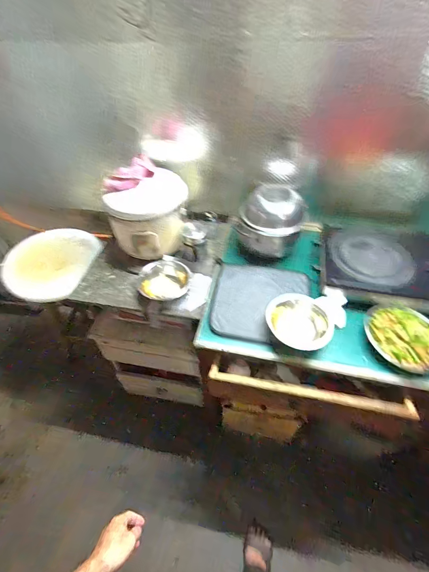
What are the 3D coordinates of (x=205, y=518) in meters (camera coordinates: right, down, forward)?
(-0.037, 0.962, 1.215)

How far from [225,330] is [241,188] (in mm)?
754

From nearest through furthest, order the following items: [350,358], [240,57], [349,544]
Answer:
[350,358] < [240,57] < [349,544]

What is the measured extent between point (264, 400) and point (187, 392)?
13.86 inches

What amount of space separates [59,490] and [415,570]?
4.979 feet

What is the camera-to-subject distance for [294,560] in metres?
1.15

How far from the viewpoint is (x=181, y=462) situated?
1279mm

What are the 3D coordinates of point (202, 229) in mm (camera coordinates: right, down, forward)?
(-41, -198, 1011)

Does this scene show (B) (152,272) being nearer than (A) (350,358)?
No

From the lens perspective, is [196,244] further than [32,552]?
No

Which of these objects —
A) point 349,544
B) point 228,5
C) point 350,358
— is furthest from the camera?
point 349,544

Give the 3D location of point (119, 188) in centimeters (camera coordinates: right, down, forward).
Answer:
(-30.1, -30.9, 90.6)

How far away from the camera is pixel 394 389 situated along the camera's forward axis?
2.689 feet

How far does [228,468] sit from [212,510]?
16.7 cm

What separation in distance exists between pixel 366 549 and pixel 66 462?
136.3 cm

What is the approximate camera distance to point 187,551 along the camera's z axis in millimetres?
1163

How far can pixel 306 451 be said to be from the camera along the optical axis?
4.230ft

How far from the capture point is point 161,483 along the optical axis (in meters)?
1.25

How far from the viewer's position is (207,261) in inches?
40.84

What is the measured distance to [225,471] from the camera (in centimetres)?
127.4

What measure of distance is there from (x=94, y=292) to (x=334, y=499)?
1274 mm

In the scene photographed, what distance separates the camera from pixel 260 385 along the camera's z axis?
813mm

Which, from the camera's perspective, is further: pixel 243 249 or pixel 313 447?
pixel 313 447
